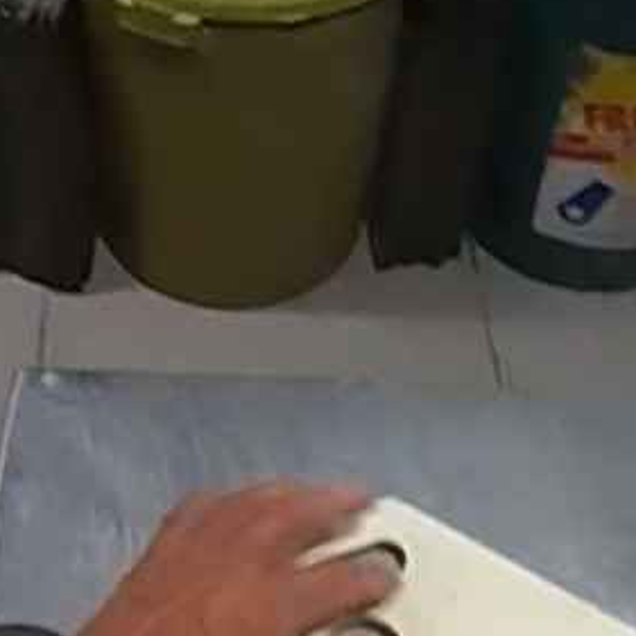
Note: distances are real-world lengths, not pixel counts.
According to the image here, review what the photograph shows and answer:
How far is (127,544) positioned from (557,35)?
3.406 feet

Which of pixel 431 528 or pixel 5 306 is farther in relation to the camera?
pixel 5 306

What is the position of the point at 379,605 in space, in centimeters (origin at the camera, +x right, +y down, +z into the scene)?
(2.7, 12.5, 59.8)

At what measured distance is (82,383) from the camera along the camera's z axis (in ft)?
2.214

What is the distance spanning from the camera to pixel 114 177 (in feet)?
5.315

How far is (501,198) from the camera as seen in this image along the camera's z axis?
5.561 feet

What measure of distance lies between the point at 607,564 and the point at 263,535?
0.173 meters

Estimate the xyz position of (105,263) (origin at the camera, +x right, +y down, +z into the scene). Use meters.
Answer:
(-0.271, -0.070, 1.706)

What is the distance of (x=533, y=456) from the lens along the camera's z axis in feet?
2.201

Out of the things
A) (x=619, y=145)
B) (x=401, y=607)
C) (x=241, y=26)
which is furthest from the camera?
(x=619, y=145)

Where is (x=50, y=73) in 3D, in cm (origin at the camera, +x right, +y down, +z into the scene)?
(-29.8, -27.2, 147.5)

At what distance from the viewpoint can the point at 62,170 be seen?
63.50 inches

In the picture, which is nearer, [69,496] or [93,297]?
[69,496]

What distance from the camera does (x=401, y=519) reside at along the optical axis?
631 mm

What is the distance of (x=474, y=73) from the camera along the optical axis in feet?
5.041

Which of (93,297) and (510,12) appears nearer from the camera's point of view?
(510,12)

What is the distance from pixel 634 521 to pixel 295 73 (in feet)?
3.072

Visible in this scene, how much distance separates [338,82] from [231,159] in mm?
168

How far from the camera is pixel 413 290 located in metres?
1.814

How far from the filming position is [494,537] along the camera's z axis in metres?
0.650

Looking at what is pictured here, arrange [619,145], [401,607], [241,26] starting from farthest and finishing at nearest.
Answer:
[619,145], [241,26], [401,607]

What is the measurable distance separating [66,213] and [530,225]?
59.4 cm

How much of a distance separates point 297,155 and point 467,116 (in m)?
0.209
